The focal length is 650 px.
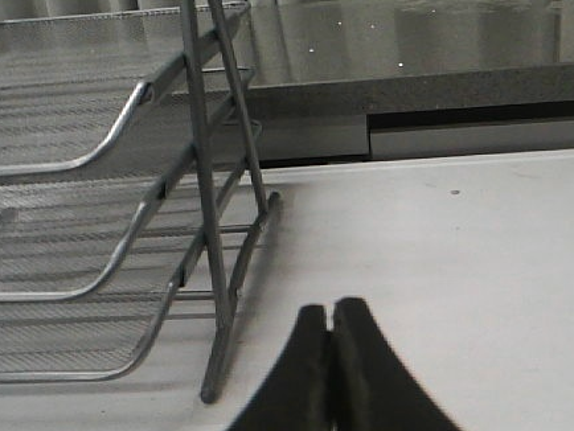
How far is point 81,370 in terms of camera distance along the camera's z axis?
0.375m

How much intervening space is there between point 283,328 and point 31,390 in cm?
16.4

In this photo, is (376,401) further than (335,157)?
No

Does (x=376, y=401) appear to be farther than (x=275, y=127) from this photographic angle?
No

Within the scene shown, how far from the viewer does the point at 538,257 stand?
19.41 inches

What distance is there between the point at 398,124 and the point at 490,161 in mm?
103

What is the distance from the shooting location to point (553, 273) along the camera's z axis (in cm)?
47.1

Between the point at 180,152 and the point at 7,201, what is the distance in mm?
259

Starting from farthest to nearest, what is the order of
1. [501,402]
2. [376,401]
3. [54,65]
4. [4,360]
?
[54,65]
[4,360]
[501,402]
[376,401]

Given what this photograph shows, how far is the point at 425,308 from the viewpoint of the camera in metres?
0.454

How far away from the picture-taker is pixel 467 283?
1.555 ft

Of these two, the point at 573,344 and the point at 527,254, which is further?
the point at 527,254

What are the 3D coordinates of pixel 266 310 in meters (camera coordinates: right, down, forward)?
(-0.015, 0.068, 0.479)

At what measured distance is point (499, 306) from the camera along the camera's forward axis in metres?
0.445

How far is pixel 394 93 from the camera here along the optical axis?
2.148 ft

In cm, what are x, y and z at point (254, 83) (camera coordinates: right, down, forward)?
(-3.5, -14.0, 68.9)

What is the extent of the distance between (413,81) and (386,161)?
9.2cm

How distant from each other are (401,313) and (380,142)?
0.927ft

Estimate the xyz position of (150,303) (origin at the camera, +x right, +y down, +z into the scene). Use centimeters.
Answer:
(-10.0, 6.4, 49.3)

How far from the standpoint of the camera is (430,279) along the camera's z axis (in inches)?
19.14

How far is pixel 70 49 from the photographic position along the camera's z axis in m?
0.630

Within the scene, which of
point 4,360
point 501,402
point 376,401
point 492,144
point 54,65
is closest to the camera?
point 376,401
